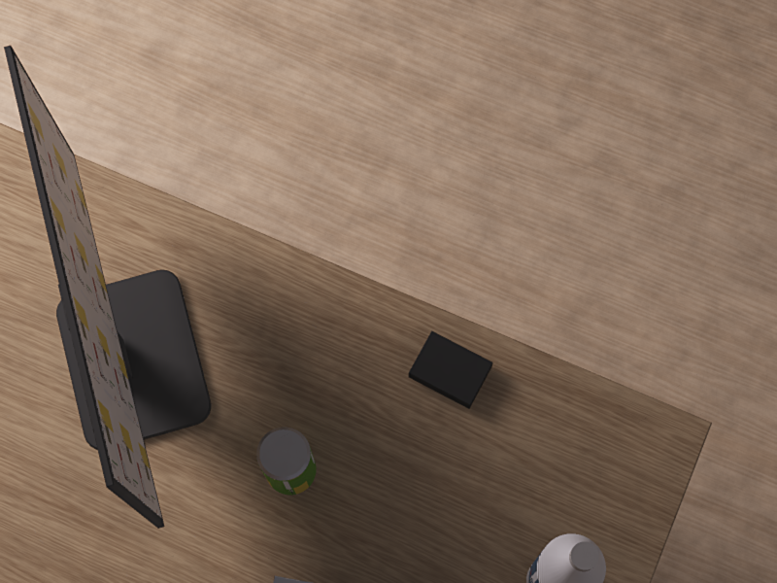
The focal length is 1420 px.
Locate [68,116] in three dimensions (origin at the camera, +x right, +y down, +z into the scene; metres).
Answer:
(-0.605, -0.332, 2.687)

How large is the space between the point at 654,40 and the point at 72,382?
1.389 meters

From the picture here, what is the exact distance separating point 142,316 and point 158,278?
0.057m

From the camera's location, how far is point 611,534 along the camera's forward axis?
1818mm

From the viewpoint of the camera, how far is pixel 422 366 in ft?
6.098

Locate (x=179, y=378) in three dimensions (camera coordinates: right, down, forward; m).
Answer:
(-0.276, 0.115, 1.874)

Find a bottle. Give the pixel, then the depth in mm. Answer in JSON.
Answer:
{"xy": [568, 562], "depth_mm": 1540}

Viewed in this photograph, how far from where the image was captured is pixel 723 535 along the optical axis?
244.4 cm

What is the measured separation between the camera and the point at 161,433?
6.086ft

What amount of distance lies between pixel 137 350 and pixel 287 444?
0.281 meters

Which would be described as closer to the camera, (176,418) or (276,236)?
(176,418)

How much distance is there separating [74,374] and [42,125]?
40.1cm

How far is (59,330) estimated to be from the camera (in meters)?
1.905

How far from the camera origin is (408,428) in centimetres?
186.1

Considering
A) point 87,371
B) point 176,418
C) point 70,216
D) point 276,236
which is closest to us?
point 87,371

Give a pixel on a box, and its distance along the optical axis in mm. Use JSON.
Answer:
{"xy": [450, 369], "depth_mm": 1857}

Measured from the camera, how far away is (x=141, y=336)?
6.205 feet

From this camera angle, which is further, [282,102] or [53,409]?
[282,102]

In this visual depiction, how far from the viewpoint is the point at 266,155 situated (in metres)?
2.658
